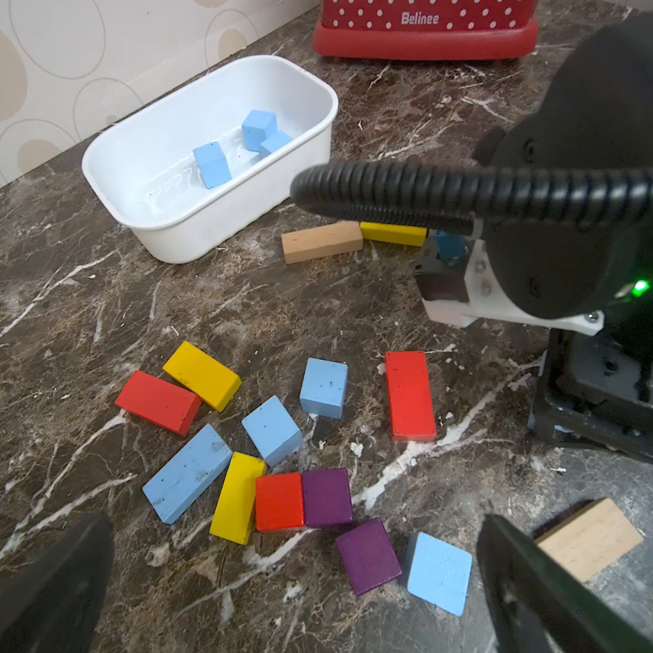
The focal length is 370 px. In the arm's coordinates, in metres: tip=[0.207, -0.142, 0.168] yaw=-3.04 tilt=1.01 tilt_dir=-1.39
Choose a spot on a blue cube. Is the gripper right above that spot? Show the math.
Blue cube: at (323, 388)
Where the gripper would land: (328, 548)
Gap right in the image ≈ 0.002 m
Gap up in the image ≈ 0.090 m
Image right, in the arm's axes = (cos(yaw), sin(yaw)) = (cos(-3.04), sin(-3.04)) = (-0.995, -0.101)
Image up, in the arm's axes = (-sin(yaw), cos(yaw)) = (0.101, -0.995)
Move = gap right × image right + gap up × image up = 0.002 × (-0.995, -0.101) + 0.090 × (0.101, -0.995) = (0.007, -0.090) m
Target = tip + move = (0.207, -0.142) + (0.007, -0.090) = (0.214, -0.232) m
Distance to move = √(0.007² + (-0.090)²) = 0.090 m
Lined up (within 0.02 m)? 0.090 ≥ 0.02, so no
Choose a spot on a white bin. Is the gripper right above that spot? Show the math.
White bin: at (182, 216)
Where the gripper would land: (328, 548)
Gap right in the image ≈ -0.109 m
Gap up in the image ≈ 0.224 m
Image right, in the arm's axes = (cos(yaw), sin(yaw)) = (cos(-3.04), sin(-3.04)) = (-0.995, -0.101)
Image up, in the arm's axes = (-sin(yaw), cos(yaw)) = (0.101, -0.995)
Move = gap right × image right + gap up × image up = -0.109 × (-0.995, -0.101) + 0.224 × (0.101, -0.995) = (0.131, -0.212) m
Target = tip + move = (0.207, -0.142) + (0.131, -0.212) = (0.338, -0.354) m
Distance to move = √(0.131² + (-0.212)²) = 0.249 m
Lined up (within 0.02 m)? 0.249 ≥ 0.02, so no
